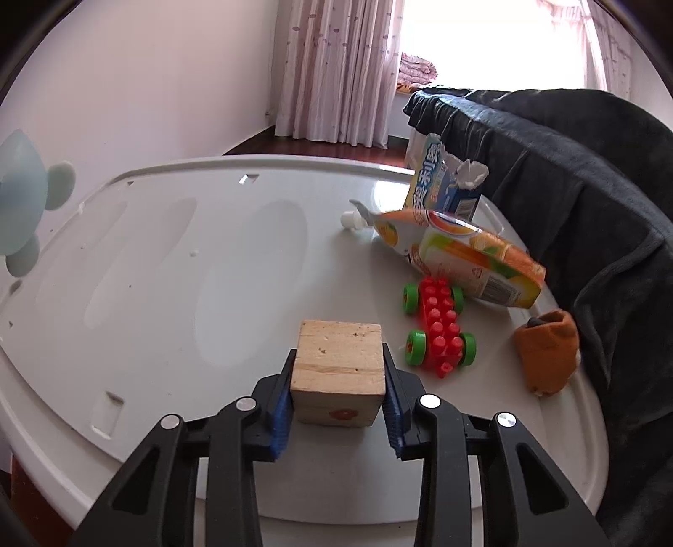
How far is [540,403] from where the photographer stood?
118 mm

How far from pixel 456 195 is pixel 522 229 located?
6.08 inches

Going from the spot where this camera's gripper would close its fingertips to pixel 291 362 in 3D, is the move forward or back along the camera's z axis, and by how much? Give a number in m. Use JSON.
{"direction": "back", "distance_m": 0.030}

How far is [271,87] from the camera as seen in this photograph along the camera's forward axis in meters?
1.379

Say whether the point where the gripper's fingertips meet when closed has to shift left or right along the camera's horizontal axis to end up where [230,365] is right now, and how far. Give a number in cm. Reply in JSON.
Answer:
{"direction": "left", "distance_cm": 5.9}

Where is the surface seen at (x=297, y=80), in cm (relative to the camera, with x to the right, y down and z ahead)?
(-28.6, -145.2, 132.1)

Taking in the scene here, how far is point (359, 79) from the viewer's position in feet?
4.183

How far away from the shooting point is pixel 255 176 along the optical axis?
11.37 inches

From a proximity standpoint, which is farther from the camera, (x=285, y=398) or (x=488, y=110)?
(x=488, y=110)

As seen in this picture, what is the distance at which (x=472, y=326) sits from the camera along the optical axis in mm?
160

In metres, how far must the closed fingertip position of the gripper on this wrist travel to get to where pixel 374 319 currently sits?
0.043

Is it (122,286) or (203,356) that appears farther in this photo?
(122,286)

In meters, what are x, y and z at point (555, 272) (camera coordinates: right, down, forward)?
(0.221, -0.020, 0.195)

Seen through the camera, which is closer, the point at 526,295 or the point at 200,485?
the point at 200,485

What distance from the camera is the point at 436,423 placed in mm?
65

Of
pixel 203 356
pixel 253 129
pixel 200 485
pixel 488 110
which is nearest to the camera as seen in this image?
pixel 200 485

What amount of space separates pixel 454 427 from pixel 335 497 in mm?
65

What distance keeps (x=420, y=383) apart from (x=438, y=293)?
8.1cm

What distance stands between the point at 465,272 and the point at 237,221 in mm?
195

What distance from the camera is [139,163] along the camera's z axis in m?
0.574

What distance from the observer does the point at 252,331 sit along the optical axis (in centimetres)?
14.4

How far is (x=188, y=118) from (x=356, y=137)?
3.880ft

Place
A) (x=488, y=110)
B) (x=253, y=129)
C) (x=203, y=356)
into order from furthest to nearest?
(x=253, y=129)
(x=488, y=110)
(x=203, y=356)

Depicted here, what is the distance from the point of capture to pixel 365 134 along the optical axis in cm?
158.3

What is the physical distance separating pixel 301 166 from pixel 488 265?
276mm

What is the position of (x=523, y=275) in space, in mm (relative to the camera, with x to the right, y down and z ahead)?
(110, -10, 125)

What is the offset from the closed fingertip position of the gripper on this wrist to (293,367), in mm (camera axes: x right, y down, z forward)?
(-18, -8, -36)
